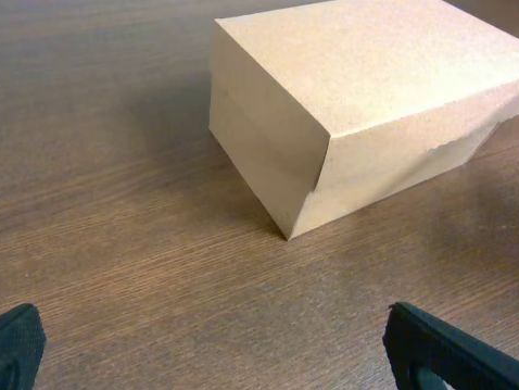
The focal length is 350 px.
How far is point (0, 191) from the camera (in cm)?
26.7
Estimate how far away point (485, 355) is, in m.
0.065
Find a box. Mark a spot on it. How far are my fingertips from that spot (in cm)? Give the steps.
Where the fingertips would meet: at (215, 321), depth: about 9.5 cm
Box: at (366, 87), depth: about 20.4 cm
Forward = object depth - fingertip depth = 20.4 - 9.5 = 10.9 cm
Right of the fingertips: about 8.7 cm
Down from the fingertips: about -9.7 cm
Total distance = sqrt(forward^2 + right^2 + down^2) = sqrt(10.9^2 + 8.7^2 + (-9.7)^2) = 17.0 cm
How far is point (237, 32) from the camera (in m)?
0.237
